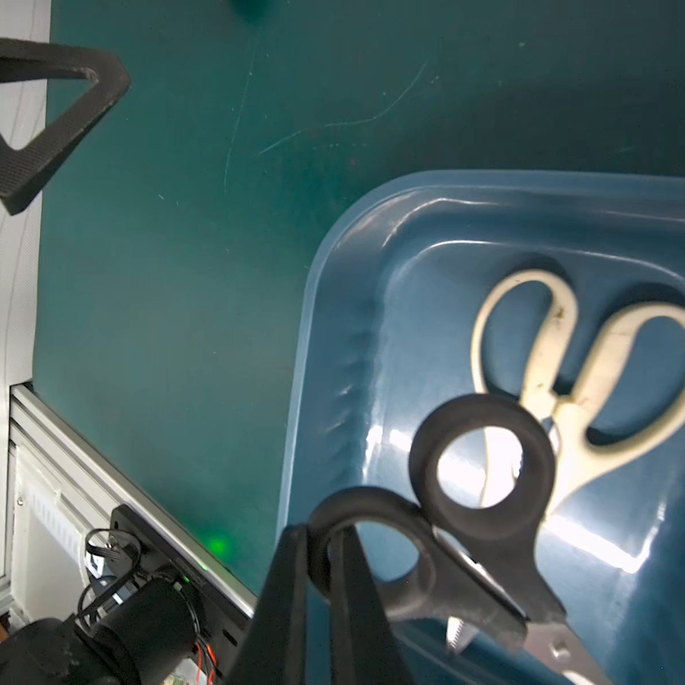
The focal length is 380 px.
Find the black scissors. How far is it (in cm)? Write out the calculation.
Pixel: (501, 572)
Edge pixels: (455, 616), (526, 411)
Size in the image = √((526 − 455)² + (616 − 411)²) = 217 px
Physical size ≈ 5.0 cm
Depth = focal length × physical size / size in the image = 380 × 5.0 / 217 = 8.8 cm
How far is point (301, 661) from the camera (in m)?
0.06
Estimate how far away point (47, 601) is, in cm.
45.7
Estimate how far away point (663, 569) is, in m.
0.16
